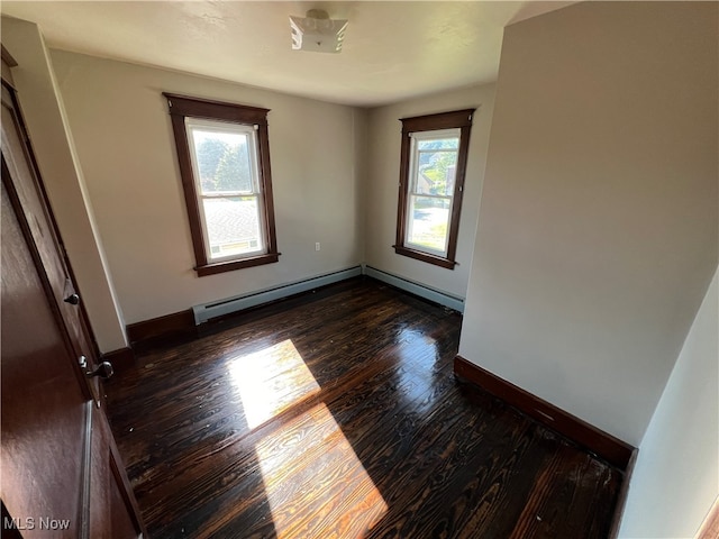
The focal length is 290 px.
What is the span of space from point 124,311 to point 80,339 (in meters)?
1.41

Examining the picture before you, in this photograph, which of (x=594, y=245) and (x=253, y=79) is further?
(x=253, y=79)

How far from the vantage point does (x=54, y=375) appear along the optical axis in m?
0.69

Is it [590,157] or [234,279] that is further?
[234,279]

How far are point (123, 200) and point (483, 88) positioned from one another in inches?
124

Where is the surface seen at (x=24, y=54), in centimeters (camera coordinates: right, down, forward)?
(-183, -117, 159)

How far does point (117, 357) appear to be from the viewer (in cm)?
226

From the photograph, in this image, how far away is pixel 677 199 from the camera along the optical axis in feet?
3.97

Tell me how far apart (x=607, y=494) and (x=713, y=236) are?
4.23 ft

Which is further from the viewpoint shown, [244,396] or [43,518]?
[244,396]

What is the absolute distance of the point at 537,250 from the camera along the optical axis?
65.1 inches

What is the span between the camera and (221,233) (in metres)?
2.91

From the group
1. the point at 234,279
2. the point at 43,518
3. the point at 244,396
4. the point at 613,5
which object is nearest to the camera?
the point at 43,518

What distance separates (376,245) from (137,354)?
284cm

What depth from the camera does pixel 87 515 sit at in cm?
64

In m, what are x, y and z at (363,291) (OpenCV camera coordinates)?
(0.05, 0.29, 3.81)

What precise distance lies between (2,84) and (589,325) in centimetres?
318

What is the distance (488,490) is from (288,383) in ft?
4.53

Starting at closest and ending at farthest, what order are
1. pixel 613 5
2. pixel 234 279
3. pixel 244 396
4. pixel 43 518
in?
pixel 43 518, pixel 613 5, pixel 244 396, pixel 234 279

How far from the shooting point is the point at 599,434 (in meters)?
1.61

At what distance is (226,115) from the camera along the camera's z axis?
260 cm

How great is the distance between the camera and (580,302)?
1.56m

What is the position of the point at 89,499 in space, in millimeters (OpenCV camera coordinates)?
(-634, 539, 686)
